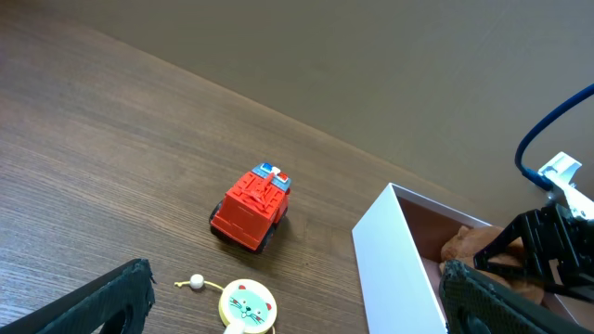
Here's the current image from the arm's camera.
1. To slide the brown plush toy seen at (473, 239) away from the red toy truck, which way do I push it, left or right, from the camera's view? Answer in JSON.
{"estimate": "right"}
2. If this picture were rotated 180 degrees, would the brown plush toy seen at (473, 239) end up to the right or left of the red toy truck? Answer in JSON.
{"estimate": "left"}
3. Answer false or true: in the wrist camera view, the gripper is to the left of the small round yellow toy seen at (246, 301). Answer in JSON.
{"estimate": "false"}
